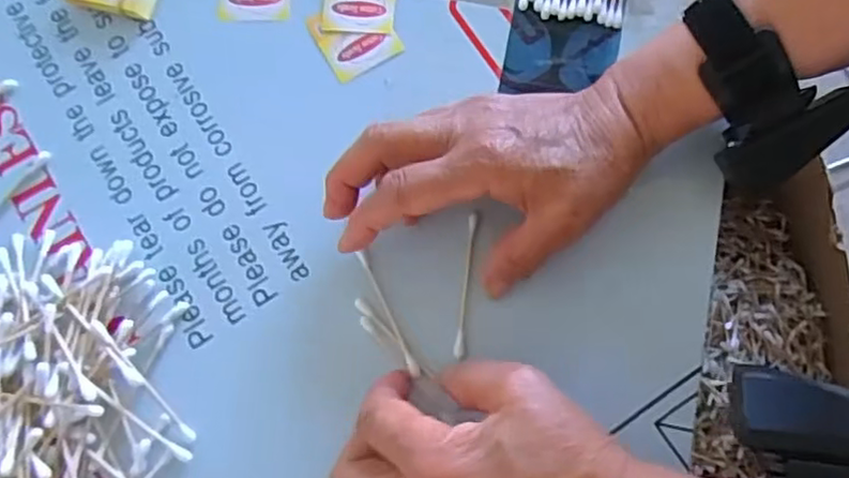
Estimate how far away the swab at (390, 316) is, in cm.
35.0
